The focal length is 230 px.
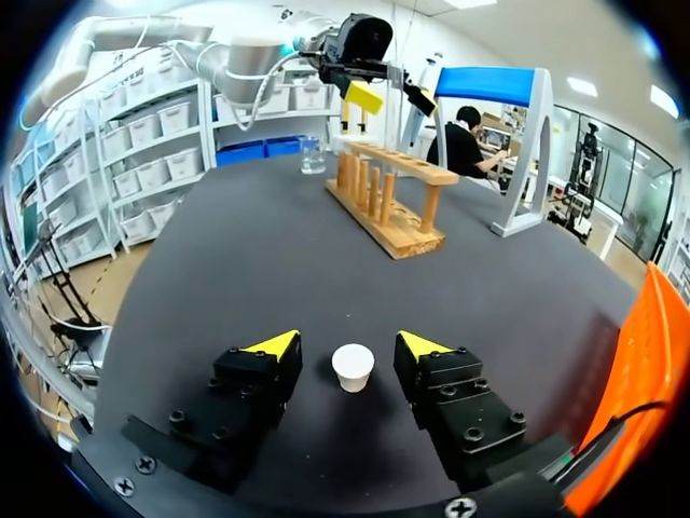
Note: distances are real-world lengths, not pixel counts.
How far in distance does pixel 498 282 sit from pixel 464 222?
132mm

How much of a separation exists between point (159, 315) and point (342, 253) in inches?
7.71

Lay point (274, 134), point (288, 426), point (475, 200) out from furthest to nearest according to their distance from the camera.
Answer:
point (274, 134) → point (475, 200) → point (288, 426)

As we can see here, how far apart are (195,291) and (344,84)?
0.259 meters

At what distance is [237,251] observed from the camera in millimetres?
233

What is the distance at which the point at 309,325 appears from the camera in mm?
157

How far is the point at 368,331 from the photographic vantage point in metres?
0.153

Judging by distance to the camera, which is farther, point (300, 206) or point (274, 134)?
point (274, 134)

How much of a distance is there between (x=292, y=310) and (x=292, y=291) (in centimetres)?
2.0

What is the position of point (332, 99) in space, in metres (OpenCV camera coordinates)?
(-0.175, -1.571, 1.966)

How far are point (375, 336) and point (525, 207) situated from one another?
46.0 cm

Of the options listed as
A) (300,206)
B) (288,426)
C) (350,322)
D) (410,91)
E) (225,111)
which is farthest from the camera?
(225,111)

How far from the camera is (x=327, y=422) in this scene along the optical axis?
0.098 metres

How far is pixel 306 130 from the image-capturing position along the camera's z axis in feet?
7.089

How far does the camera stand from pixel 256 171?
54.9cm

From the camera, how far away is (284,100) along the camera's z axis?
1439 millimetres

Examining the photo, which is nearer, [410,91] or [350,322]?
[350,322]

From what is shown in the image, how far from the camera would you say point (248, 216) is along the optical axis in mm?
310

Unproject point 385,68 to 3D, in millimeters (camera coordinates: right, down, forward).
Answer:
(49, -252, 235)

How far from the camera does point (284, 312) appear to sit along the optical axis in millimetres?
166

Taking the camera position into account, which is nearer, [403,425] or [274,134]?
[403,425]

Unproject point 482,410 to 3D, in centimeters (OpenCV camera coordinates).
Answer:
(4.5, 5.3, 5.3)

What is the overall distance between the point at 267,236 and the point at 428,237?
0.184m
